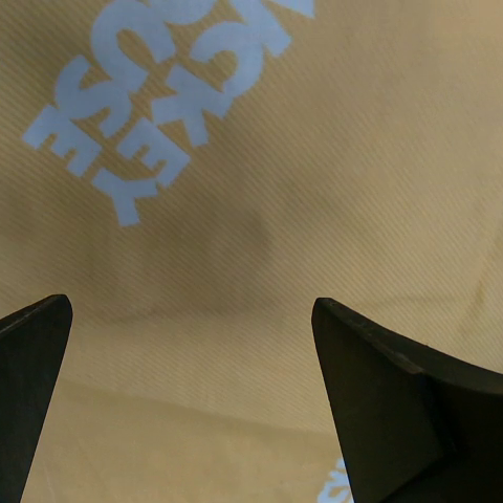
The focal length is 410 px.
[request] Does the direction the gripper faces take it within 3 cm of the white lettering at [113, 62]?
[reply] no
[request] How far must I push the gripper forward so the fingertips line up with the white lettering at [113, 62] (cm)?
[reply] 5.8 cm
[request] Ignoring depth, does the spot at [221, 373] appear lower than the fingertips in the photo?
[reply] yes
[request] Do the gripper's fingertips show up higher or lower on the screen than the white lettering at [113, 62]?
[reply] lower
